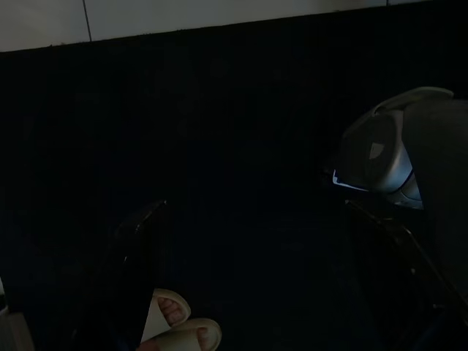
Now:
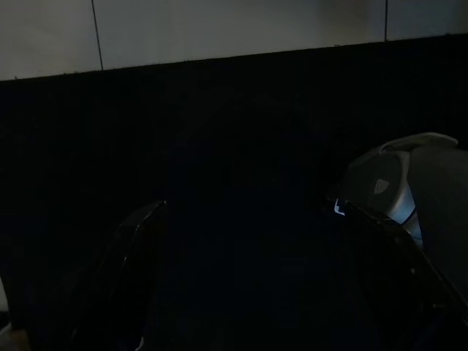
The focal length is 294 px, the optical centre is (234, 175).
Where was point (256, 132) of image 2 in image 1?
[251, 106]
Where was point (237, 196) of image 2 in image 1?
[232, 172]
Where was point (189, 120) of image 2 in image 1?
[182, 93]
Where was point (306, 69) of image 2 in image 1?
[304, 38]
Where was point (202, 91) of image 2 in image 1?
[194, 63]
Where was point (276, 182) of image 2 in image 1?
[272, 157]
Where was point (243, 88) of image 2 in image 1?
[238, 58]
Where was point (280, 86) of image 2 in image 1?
[276, 56]
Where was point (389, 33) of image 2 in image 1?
out of view
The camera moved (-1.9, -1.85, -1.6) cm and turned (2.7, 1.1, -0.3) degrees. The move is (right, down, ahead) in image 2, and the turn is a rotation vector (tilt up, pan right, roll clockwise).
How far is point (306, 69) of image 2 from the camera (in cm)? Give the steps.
Match in image 1: (304, 38)
Lens distortion: small
With the camera's turn undone = (304, 38) rotated by (-2.7, -1.1, 0.3) degrees = (297, 55)
Disparity in y = 55 - 69 = -14 px
Pixels from centre = 55 - 175 = -120 px
Depth = (focal length * move down - pixels from centre * move ahead) / disparity = (294 * (-1.85) - (-120) * (-1.6)) / (-14) = (-543.9 - 192) / (-14) = -735.9 / (-14) = 52.6 cm
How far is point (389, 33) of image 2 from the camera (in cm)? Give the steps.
Match in image 1: out of view, so can't triangulate
Estimated depth ~ 52.1 cm
